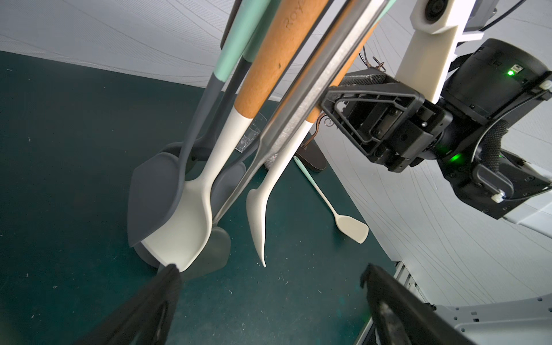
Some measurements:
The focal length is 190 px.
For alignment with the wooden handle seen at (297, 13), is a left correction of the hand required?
no
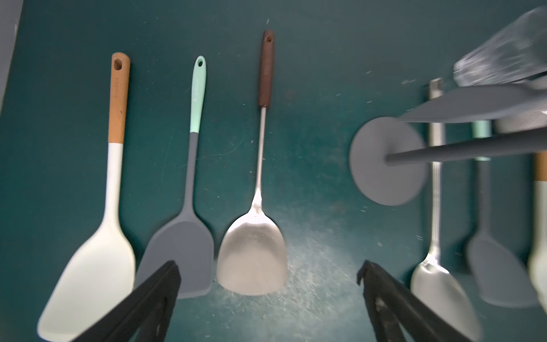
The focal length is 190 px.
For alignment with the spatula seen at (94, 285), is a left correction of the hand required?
yes
